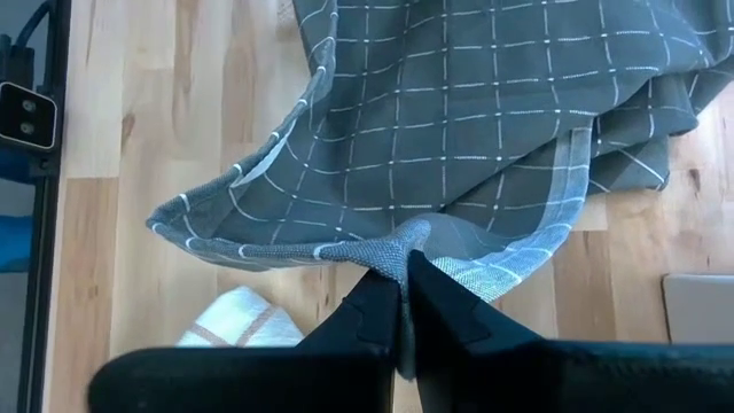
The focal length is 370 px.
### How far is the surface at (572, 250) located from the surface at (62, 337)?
16.3 in

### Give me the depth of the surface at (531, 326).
11.1 in

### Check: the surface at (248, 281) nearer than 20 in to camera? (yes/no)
yes

